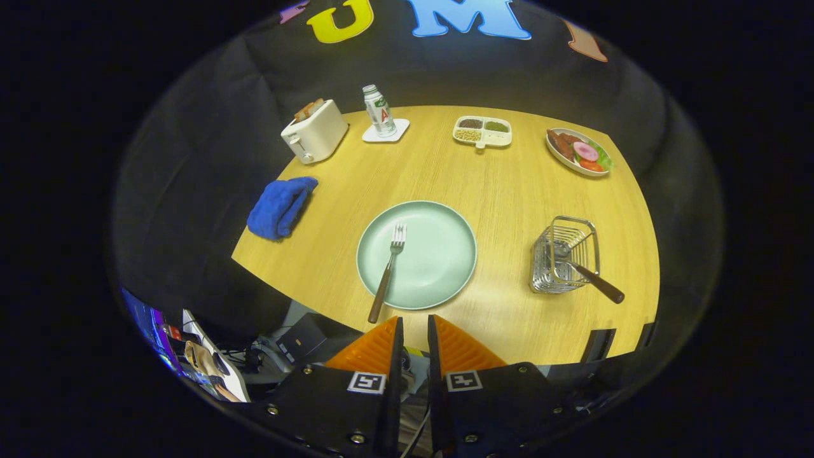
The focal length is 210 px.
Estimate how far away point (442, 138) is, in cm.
52.1
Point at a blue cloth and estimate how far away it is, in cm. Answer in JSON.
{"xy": [281, 207], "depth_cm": 42.1}
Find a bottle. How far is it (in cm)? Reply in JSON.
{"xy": [379, 111], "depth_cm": 47.8}
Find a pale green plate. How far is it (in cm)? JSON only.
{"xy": [438, 266], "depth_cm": 34.1}
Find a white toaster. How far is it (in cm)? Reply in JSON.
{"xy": [315, 130], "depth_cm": 49.0}
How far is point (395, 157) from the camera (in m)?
0.52
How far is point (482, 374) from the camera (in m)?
0.07
